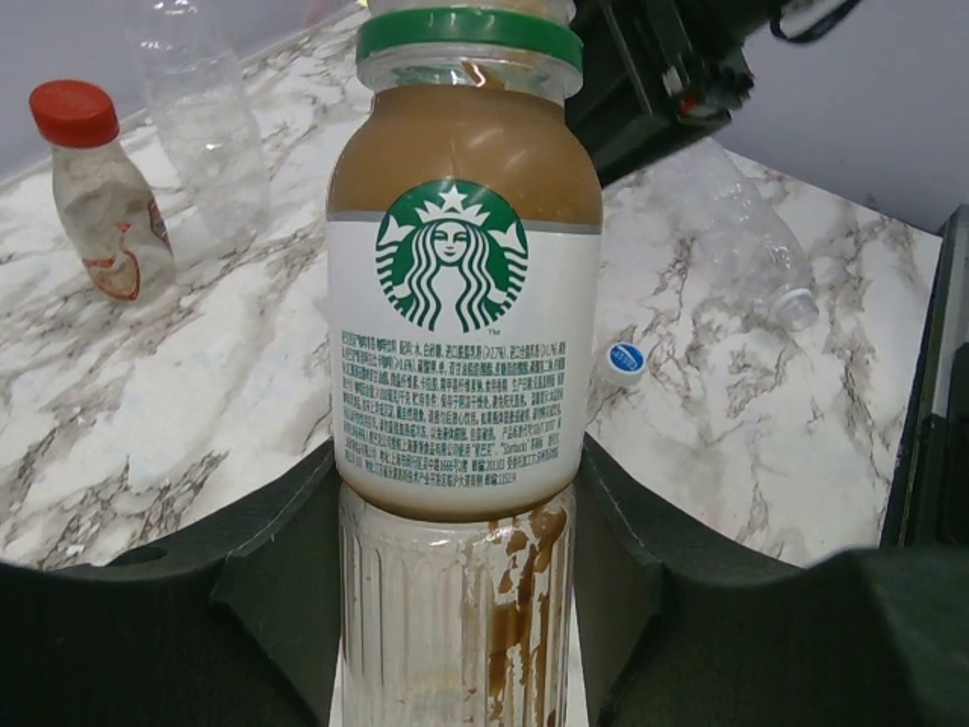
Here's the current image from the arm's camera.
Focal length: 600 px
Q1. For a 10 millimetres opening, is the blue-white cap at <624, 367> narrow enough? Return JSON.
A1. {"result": false}

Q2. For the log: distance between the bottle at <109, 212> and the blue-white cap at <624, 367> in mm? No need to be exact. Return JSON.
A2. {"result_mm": 358}

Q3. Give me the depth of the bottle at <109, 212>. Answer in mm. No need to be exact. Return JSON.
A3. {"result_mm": 377}

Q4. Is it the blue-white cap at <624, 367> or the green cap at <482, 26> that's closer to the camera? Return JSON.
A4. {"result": "green cap"}

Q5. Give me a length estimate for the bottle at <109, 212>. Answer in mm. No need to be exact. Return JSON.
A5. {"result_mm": 148}

